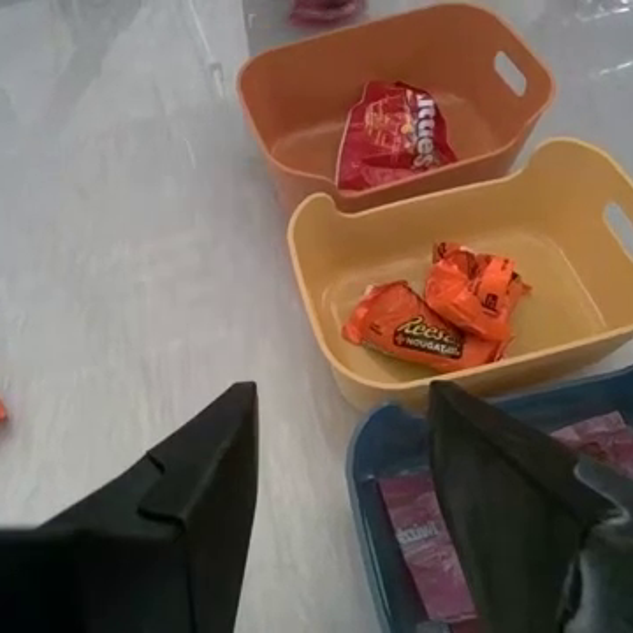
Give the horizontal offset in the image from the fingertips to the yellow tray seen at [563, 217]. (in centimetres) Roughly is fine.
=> About 12 cm right, I think.
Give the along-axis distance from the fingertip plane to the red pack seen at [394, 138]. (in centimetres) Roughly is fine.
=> 25 cm forward.
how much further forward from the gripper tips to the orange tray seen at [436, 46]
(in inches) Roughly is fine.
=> Something like 11 in.
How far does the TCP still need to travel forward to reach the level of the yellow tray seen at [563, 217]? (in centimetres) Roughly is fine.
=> 19 cm or so.
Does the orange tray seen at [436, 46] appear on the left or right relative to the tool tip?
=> Right, that's it.
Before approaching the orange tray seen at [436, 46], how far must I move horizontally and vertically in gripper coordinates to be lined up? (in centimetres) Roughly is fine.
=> Shift 7 cm right and 9 cm up.
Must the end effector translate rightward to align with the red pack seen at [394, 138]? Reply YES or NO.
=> YES
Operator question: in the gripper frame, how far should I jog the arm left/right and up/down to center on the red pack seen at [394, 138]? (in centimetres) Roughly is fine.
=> The gripper should go 4 cm right and 4 cm up.
